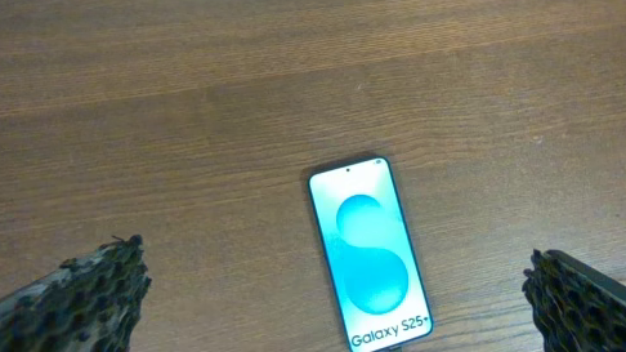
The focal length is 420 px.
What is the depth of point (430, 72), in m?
0.41
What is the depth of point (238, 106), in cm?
38.1
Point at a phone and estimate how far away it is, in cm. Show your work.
Pixel: (362, 224)
Opposite edges: (328, 266), (410, 245)
Apparent span = √((410 - 328)² + (266 - 245)²) = 85 px
Physical span ≈ 7.4 cm
Depth = focal length · physical span / apparent span = 420 · 7.4 / 85 = 36.6 cm
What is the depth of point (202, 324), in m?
0.35
